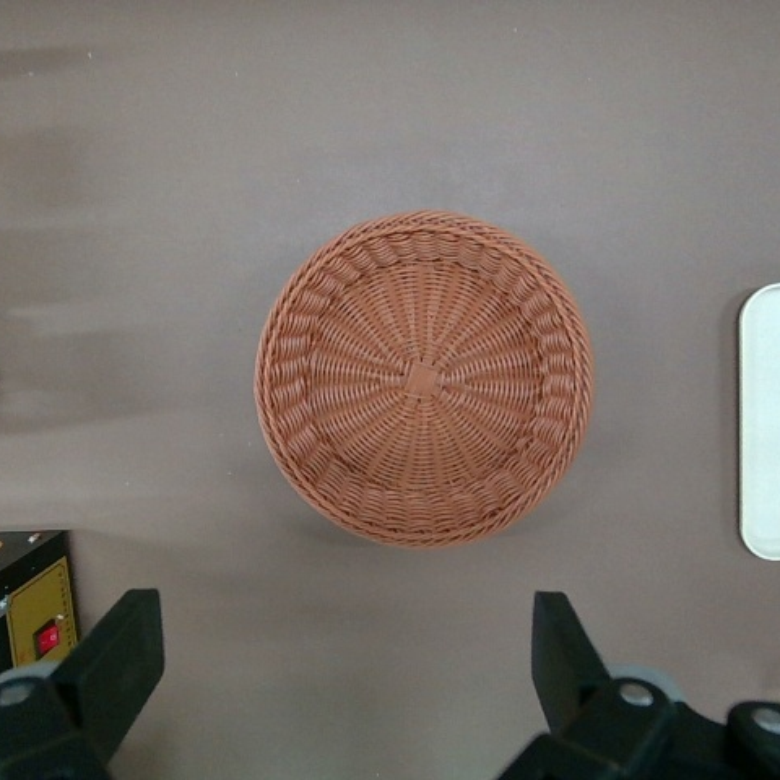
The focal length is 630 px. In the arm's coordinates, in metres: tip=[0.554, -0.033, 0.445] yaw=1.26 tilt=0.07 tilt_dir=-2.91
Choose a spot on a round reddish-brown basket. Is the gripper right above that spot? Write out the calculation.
Round reddish-brown basket: at (424, 374)
Spot straight below the gripper: (401, 406)
Offset right in the image ≈ 0.022 m
Offset up in the image ≈ 0.029 m
Image right, in the arm's axes = (cos(yaw), sin(yaw)) = (cos(1.26), sin(1.26)) = (0.306, 0.952)
Image up, in the arm's axes = (-sin(yaw), cos(yaw)) = (-0.952, 0.306)
Move = offset right × image right + offset up × image up = 0.022 × (0.306, 0.952) + 0.029 × (-0.952, 0.306) = (-0.021, 0.030) m
Target = tip + move = (0.554, -0.033) + (-0.021, 0.030) = (0.533, -0.003) m
Distance to move = √((-0.021)² + 0.030²) = 0.037 m
Lined up (within 0.02 m)? 0.037 ≥ 0.02, so no
